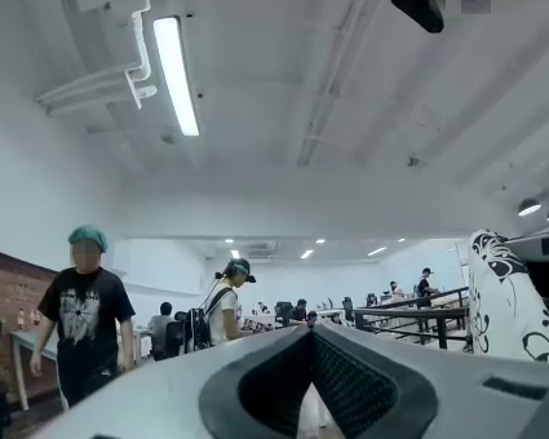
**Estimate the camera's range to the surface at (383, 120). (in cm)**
246 cm.

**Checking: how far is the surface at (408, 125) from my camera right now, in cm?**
245 cm.

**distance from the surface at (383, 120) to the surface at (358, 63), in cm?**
100 cm.

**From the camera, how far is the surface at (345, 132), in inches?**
107 in.

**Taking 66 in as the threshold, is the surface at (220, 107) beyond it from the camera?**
Yes.

